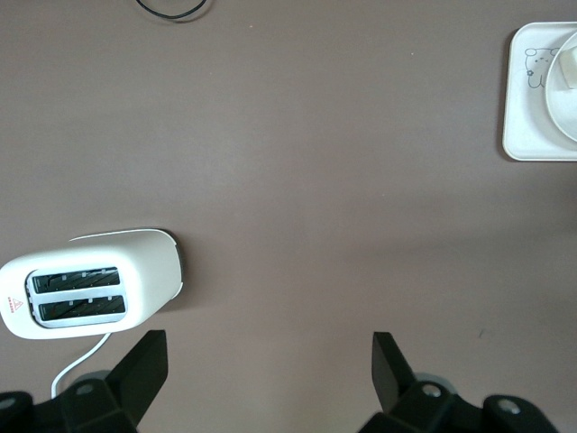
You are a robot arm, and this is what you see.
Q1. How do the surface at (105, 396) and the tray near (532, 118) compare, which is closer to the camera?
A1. the surface at (105, 396)

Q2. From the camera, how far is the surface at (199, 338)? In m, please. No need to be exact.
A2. ~0.66 metres

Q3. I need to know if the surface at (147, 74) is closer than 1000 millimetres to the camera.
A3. yes

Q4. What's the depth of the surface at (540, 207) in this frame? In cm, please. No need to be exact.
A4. ~61 centimetres

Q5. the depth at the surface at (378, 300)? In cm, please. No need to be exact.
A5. ~64 centimetres

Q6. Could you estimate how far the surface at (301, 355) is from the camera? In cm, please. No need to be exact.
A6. ~65 centimetres

